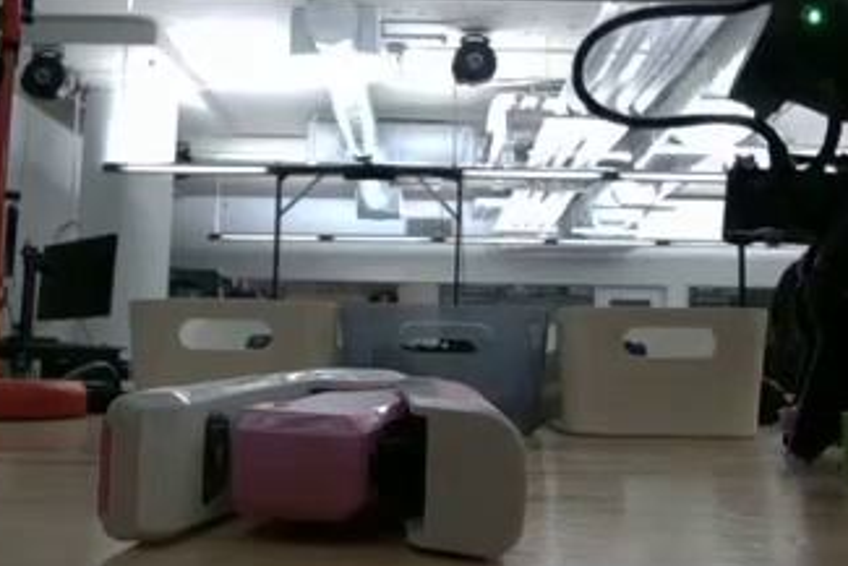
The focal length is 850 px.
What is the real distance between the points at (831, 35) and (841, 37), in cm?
0.5
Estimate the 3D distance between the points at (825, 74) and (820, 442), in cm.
17.0
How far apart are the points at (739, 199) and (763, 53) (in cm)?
7.0
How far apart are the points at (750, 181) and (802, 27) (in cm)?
7.5
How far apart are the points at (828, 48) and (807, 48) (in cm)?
0.9
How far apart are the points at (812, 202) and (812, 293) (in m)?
0.055
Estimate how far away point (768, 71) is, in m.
0.408
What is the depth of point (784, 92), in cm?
41.4
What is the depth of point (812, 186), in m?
0.394
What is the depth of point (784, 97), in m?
0.419
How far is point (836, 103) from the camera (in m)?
0.405
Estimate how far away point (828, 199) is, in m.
0.398
